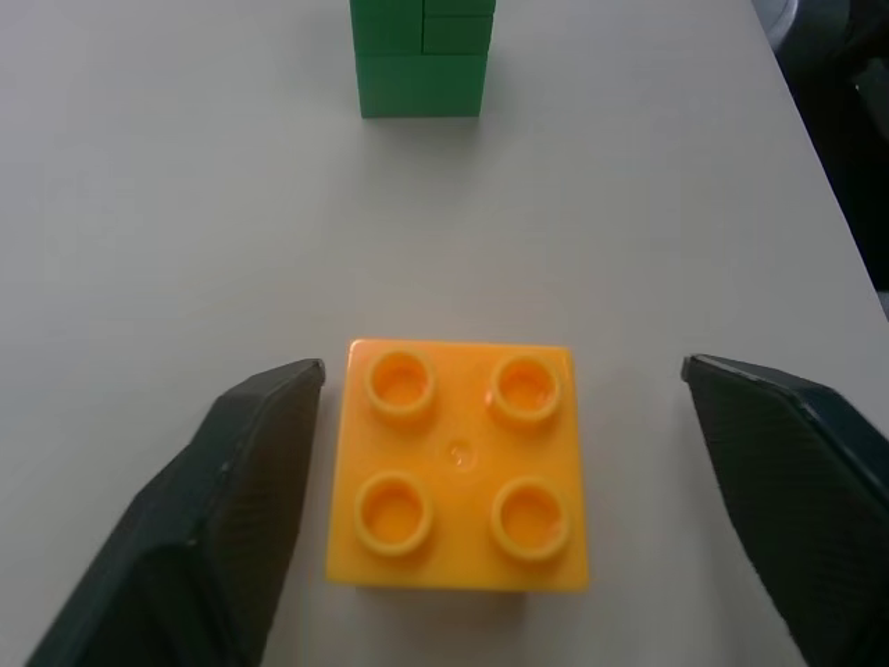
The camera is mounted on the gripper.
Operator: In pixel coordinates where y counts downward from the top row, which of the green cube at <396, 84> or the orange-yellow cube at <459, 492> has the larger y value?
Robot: the orange-yellow cube
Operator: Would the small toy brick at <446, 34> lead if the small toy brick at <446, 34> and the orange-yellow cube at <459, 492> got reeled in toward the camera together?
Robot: no
